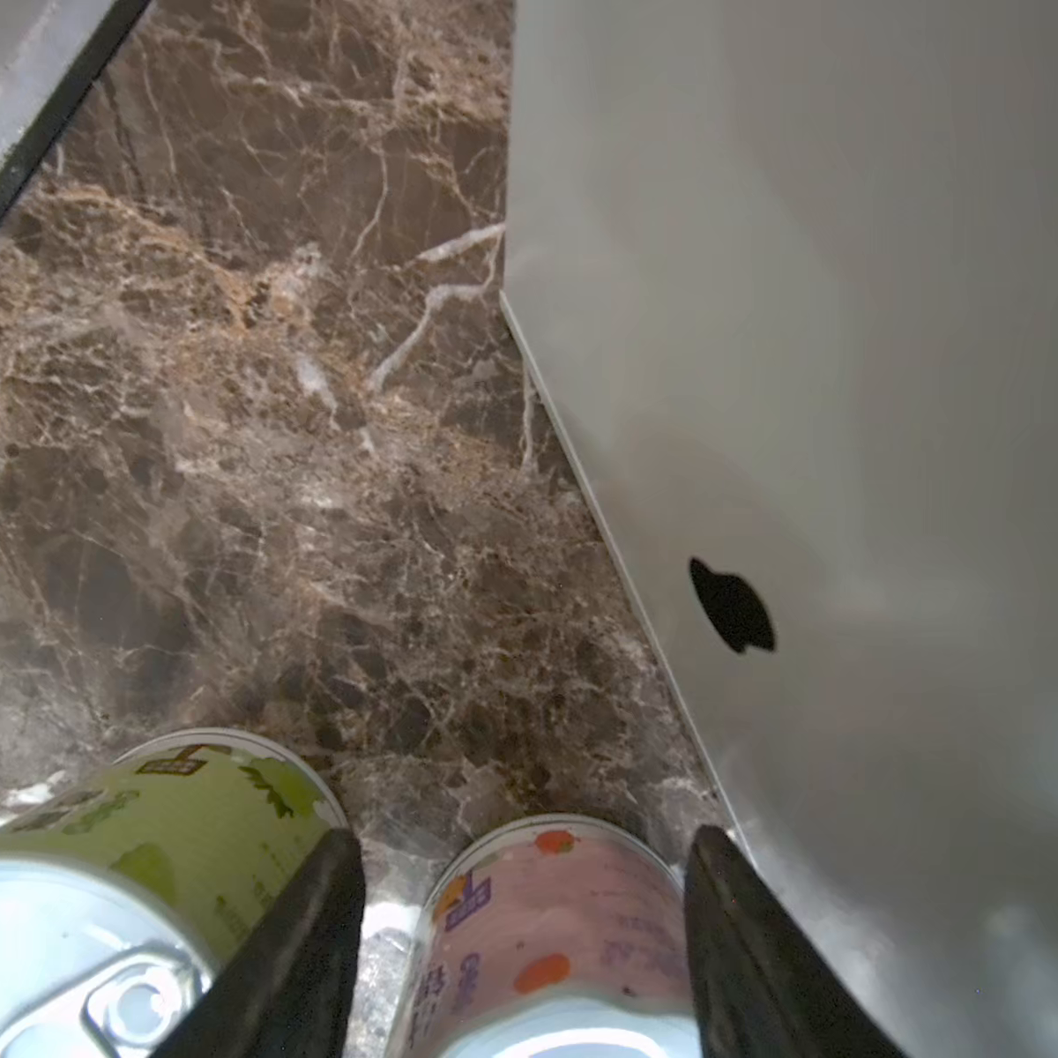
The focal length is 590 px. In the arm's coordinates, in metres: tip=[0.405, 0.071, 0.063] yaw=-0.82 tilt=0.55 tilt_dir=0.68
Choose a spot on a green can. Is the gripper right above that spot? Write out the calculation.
Green can: pixel (157, 825)
Where the gripper would land: (504, 765)
Error right in the image: about -0.061 m
Error up in the image: about 0.005 m, after correcting for the viewing angle (in raw pixels, the point is below the landing spot)
Image right, in the arm's axes = (cos(yaw), sin(yaw)) = (cos(-0.82), sin(-0.82)) = (0.682, -0.731)
Image up, in the arm's axes = (-sin(yaw), cos(yaw)) = (0.731, 0.682)
Move = error right * image right + error up * image up = -0.061 * (0.682, -0.731) + 0.005 * (0.731, 0.682) = (-0.038, 0.048) m
New position = tip + move = (0.405, 0.071) + (-0.038, 0.048) = (0.367, 0.119) m
Distance to move = sqrt((-0.038)^2 + 0.048^2) = 0.061 m
Lined up (within 0.02 m)? 0.061 >= 0.02, so no
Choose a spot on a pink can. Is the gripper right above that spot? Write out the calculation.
Pink can: pixel (551, 924)
Where the gripper would land: (504, 765)
Error right in the image: about 0.007 m
Error up in the image: about -0.012 m
Image right, in the arm's axes = (cos(yaw), sin(yaw)) = (cos(-0.82), sin(-0.82)) = (0.682, -0.731)
Image up, in the arm's axes = (-sin(yaw), cos(yaw)) = (0.731, 0.682)
Move = error right * image right + error up * image up = 0.007 * (0.682, -0.731) + (-0.012) * (0.731, 0.682) = (-0.004, -0.013) m
New position = tip + move = (0.405, 0.071) + (-0.004, -0.013) = (0.401, 0.058) m
Distance to move = sqrt((-0.004)^2 + (-0.013)^2) = 0.014 m
Lined up (within 0.02 m)? 0.014 < 0.02, so yes
